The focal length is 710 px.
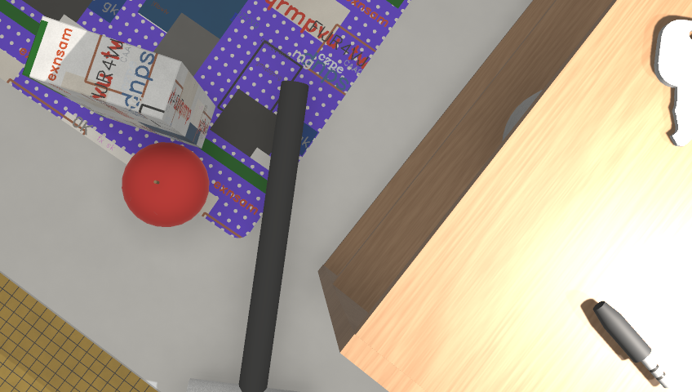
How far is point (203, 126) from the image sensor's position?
24.21 inches

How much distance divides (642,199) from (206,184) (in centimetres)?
41.7

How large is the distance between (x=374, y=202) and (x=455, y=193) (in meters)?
0.201

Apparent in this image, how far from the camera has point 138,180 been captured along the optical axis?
0.574 meters

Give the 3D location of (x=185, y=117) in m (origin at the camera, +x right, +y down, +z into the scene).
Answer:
(-0.120, -0.059, 0.531)

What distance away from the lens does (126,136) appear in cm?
63.8

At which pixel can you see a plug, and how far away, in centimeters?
(629,340), 23.8 centimeters

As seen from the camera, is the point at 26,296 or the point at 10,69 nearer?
the point at 10,69

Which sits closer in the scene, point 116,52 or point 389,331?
point 389,331

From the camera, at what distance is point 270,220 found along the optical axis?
61.8cm

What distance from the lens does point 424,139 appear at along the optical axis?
2.121 feet

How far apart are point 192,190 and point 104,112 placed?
94 mm

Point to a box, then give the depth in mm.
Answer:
(120, 82), 461 mm

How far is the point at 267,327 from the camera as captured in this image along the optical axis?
61.5cm

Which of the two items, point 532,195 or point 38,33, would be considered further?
point 38,33

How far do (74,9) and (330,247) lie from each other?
31.5 cm

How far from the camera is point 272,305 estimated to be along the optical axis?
61.7 centimetres

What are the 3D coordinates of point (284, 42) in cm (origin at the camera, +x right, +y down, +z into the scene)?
(-5.6, -14.1, 64.9)

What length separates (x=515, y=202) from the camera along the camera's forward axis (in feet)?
0.804
